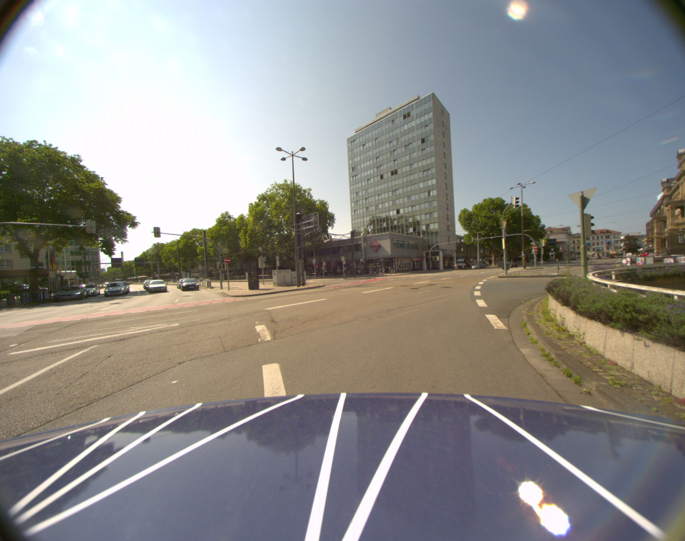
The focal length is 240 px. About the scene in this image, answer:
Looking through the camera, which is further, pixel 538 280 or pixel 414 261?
pixel 414 261

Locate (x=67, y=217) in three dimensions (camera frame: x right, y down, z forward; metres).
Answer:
(-32.48, -6.62, 28.31)

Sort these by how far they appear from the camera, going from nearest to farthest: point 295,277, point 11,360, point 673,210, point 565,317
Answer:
1. point 565,317
2. point 11,360
3. point 295,277
4. point 673,210

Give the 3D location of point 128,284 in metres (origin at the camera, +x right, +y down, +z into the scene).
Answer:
(-28.54, 1.43, 31.80)

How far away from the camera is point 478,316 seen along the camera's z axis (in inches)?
291

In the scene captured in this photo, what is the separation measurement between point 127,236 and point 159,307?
34743 mm

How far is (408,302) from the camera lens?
1050 cm

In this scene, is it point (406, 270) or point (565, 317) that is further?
point (406, 270)

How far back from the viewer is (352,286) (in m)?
21.8

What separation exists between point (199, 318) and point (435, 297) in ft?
33.9

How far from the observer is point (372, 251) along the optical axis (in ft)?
176

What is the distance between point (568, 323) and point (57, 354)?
36.2ft

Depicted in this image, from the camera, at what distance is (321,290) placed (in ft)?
63.5

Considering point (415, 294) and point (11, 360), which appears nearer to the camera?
point (11, 360)

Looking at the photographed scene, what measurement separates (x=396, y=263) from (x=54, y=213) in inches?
2067

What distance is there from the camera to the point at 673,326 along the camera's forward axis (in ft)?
7.87

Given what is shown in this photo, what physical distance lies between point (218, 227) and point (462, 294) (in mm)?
71506

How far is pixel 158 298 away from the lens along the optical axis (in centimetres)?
2007

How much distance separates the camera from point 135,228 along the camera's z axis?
3940cm

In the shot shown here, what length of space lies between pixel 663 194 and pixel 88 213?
10761 centimetres

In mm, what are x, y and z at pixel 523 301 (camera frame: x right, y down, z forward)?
(7092, 1129, 9511)

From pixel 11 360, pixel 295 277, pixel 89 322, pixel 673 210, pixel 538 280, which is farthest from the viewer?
pixel 673 210

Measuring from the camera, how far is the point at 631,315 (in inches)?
113
